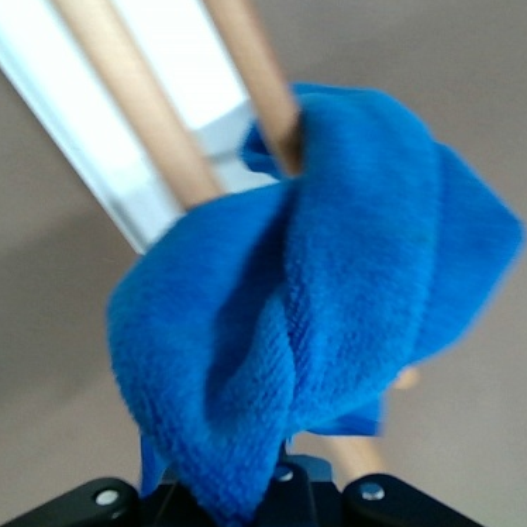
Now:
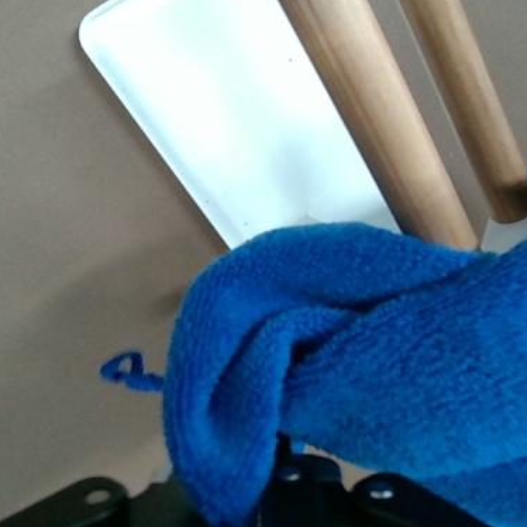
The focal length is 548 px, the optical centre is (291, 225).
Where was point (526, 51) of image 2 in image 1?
[391, 36]
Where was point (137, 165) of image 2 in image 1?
[8, 110]
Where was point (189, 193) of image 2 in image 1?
[58, 140]
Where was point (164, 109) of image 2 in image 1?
[33, 61]
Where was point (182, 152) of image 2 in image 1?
[51, 102]
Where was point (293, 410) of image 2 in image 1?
moved
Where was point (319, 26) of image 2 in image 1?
[67, 18]
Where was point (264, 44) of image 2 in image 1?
[132, 10]
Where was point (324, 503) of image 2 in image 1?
on the gripper
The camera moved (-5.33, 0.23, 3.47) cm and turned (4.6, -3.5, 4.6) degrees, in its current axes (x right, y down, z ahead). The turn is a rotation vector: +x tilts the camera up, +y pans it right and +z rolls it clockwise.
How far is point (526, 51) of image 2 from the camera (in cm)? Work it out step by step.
Match in image 1: (391, 36)
Lens distortion: small
With the camera's turn undone = (391, 36) rotated by (-4.6, 3.5, -4.6) degrees = (409, 73)
Shift in x = 409 - 526 = -117 px
Pixels from centre = 409 - 291 = 118 px
Depth = (focal length * move right - pixels from centre * move ahead) / shift = (548 * (-5.33) - 118 * 3.47) / (-117) = (-2920.84 - 409.46) / (-117) = -3330.3 / (-117) = 28.5 cm
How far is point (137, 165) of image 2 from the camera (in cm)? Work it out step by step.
Match in image 1: (8, 110)
Lens distortion: small
With the camera's turn undone = (8, 110) rotated by (-4.6, 3.5, -4.6) degrees = (46, 179)
Shift in x = 46 - 137 = -91 px
Pixels from centre = 46 - 291 = -245 px
Depth = (focal length * move right - pixels from centre * move ahead) / shift = (548 * (-5.33) - (-245) * 3.47) / (-91) = (-2920.84 - (-850.15)) / (-91) = -2070.69 / (-91) = 22.8 cm
